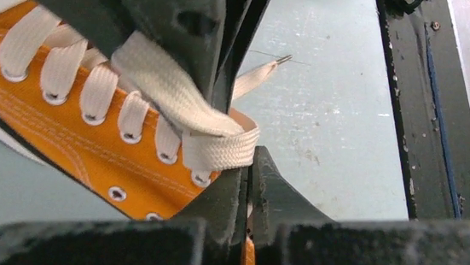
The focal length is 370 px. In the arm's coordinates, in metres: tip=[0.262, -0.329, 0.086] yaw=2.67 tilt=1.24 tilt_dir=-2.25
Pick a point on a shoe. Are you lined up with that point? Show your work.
Shoe: pixel (32, 85)
Going straight down, the gripper lands at: (182, 175)
Offset right in the picture ≈ -0.081 m
Offset up in the picture ≈ 0.026 m
Picture right, in the arm's axes = (cos(yaw), sin(yaw)) = (cos(2.67), sin(2.67)) = (-0.891, 0.454)
Picture up, in the arm's axes = (-sin(yaw), cos(yaw)) = (-0.454, -0.891)
Move = offset right × picture right + offset up × picture up = -0.081 × (-0.891, 0.454) + 0.026 × (-0.454, -0.891) = (0.060, -0.060) m
Goal = tip + move = (0.262, -0.329) + (0.060, -0.060) = (0.322, -0.389) m
Distance to move = √(0.060² + (-0.060)²) = 0.085 m
Lined up (within 0.02 m)? 0.085 ≥ 0.02, so no
